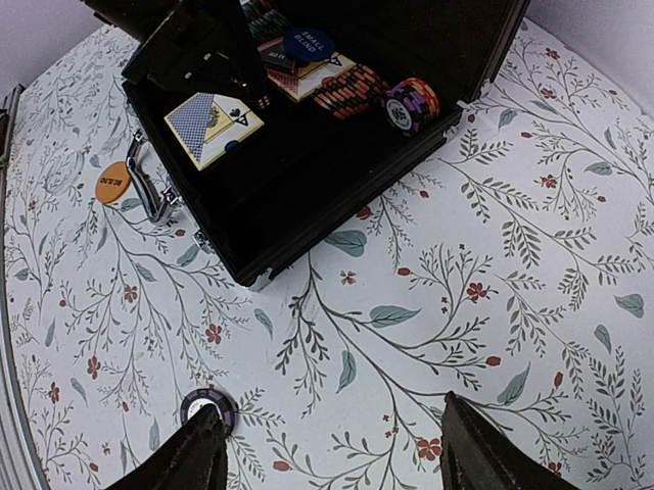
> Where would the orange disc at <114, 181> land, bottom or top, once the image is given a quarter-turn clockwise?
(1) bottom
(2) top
2
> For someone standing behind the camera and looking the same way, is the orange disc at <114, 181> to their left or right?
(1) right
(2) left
2
